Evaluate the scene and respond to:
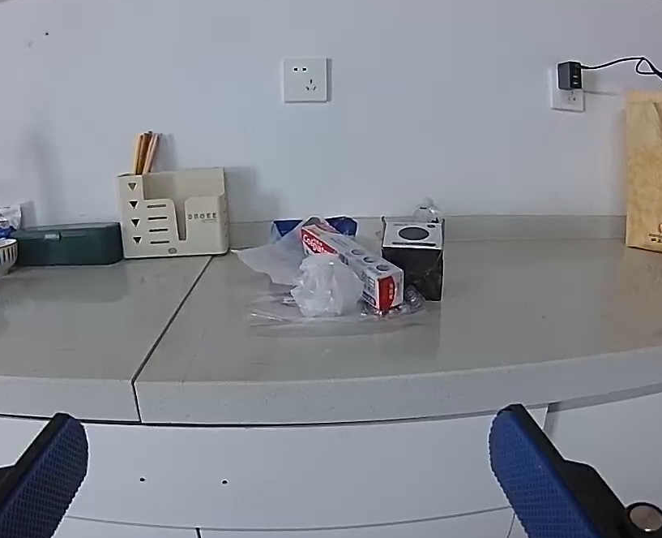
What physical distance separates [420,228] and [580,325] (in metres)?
0.260

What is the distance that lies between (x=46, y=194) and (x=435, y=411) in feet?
3.093

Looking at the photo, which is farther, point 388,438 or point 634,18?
point 634,18

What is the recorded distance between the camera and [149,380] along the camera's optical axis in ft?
1.515

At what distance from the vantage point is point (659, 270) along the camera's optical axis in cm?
80.9

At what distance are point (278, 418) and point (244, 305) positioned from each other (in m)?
0.230

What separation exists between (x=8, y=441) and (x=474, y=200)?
0.971 metres

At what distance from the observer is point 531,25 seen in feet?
3.146

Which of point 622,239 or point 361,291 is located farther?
point 622,239

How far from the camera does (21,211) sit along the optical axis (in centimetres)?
98.3

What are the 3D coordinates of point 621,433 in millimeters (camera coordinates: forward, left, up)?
(541, -379, -209)

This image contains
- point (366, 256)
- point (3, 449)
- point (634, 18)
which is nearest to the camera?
point (3, 449)

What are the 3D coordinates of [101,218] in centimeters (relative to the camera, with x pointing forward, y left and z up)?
(100.7, 49.8, 11.1)

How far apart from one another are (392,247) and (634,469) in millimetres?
471

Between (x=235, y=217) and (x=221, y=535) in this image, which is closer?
(x=221, y=535)

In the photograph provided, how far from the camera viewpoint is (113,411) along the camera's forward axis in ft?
1.521

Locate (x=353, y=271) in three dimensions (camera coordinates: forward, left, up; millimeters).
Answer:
(643, -29, -3)

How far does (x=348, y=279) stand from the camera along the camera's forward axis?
0.611 m

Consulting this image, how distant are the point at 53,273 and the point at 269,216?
45.6 cm

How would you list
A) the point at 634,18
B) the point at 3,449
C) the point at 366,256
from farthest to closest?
the point at 634,18
the point at 366,256
the point at 3,449

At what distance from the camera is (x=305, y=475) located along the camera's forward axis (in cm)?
50.8

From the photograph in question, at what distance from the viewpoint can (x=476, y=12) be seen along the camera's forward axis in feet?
3.106

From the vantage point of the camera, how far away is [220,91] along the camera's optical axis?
3.141ft
